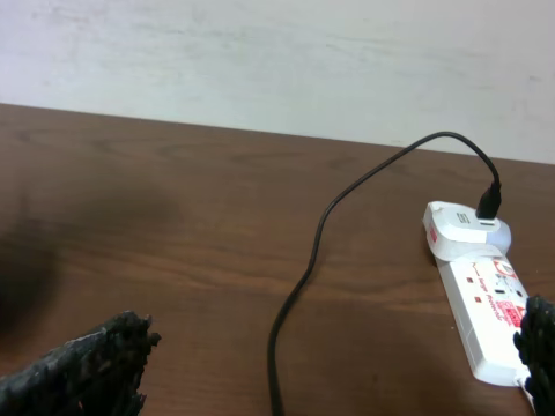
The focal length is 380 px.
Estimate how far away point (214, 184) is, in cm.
45.8
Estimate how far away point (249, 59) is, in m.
0.536
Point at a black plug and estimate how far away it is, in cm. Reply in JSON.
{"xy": [489, 203], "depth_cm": 37.2}
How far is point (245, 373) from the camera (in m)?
0.254
